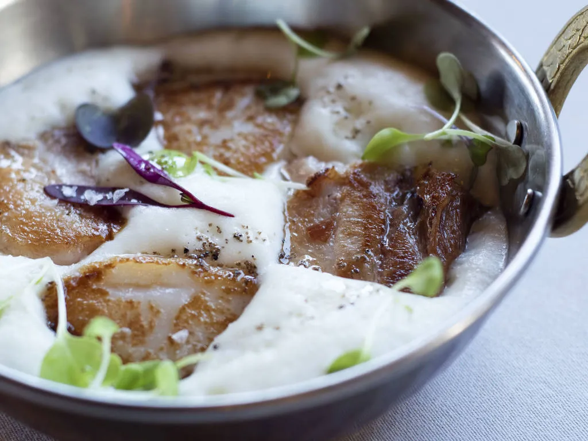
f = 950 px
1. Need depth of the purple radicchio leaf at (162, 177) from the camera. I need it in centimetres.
21.0 centimetres
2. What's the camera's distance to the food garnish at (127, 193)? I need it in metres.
0.210 metres
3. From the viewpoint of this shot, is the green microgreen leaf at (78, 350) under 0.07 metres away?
no
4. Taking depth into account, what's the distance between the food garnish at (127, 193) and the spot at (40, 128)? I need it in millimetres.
36 millimetres
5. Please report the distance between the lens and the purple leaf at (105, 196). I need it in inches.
8.3 inches
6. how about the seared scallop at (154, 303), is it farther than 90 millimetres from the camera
yes
